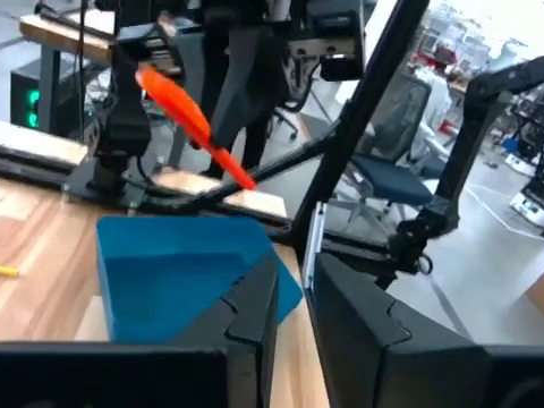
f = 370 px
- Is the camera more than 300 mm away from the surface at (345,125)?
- Yes
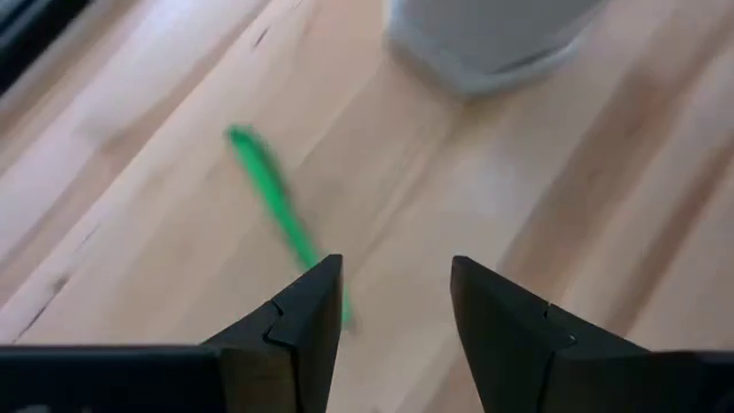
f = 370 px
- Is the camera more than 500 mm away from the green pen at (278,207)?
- No
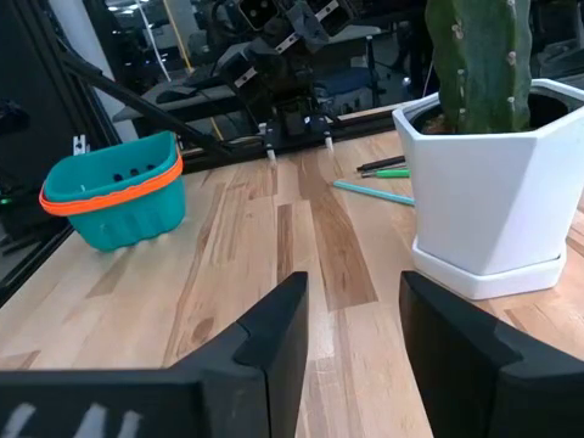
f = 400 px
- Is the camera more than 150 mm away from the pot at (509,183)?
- Yes
